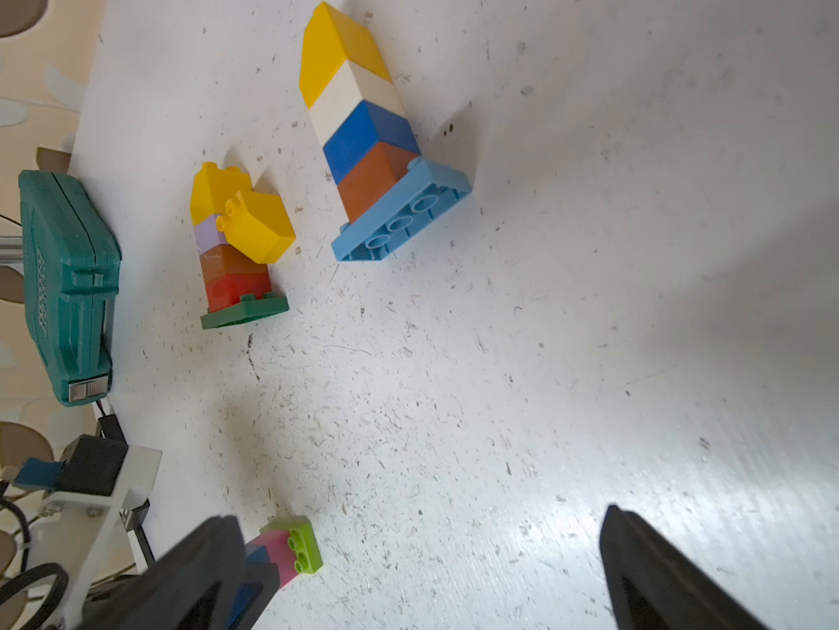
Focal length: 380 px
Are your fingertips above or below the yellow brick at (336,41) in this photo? Below.
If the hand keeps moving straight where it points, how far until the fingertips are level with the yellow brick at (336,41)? Around 13.6 cm.
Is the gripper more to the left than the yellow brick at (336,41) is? Nope.
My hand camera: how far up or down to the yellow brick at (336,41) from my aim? Up by 11.9 cm.
